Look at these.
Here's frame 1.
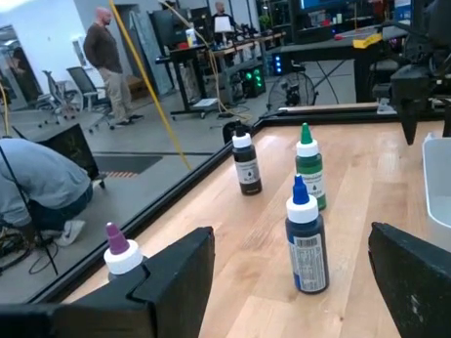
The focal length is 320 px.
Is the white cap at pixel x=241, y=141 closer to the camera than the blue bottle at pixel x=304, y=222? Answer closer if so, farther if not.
Farther
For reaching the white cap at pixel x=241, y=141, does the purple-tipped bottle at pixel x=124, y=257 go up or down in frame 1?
Up
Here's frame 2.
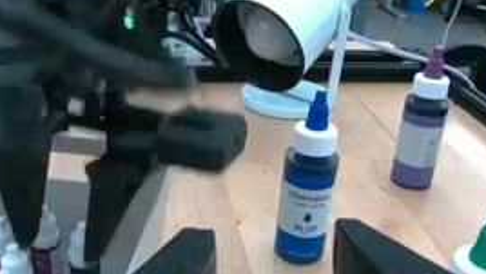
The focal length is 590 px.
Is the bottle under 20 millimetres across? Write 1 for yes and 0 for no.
0
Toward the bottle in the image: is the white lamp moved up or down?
Down
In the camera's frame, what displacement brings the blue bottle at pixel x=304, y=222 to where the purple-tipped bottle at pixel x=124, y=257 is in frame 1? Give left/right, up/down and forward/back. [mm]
Left 146 millimetres, down 25 millimetres and back 22 millimetres
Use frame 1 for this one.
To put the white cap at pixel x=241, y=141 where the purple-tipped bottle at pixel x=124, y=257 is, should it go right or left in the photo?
Left
